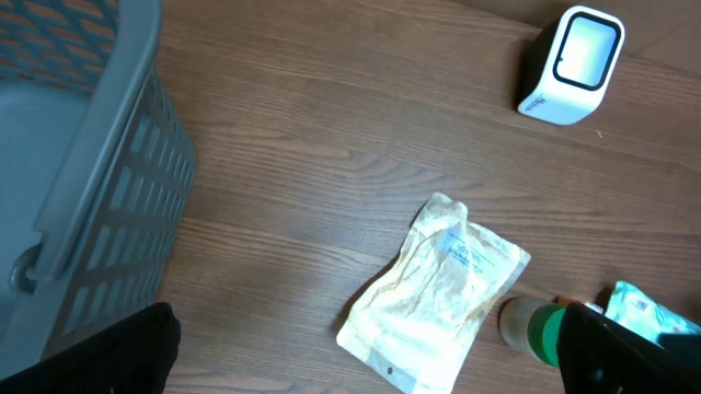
Q1. how far is the hand from the beige pouch at the finger tips
(in centimeters) Roughly is fine.
A1. 34

Q2. how far is the hand from the green-lidded jar at the finger tips
(in centimeters) Roughly is fine.
A2. 38

Q3. how far is the hand from the basket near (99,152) at the finger tips
(in centimeters) Roughly is fine.
A3. 14

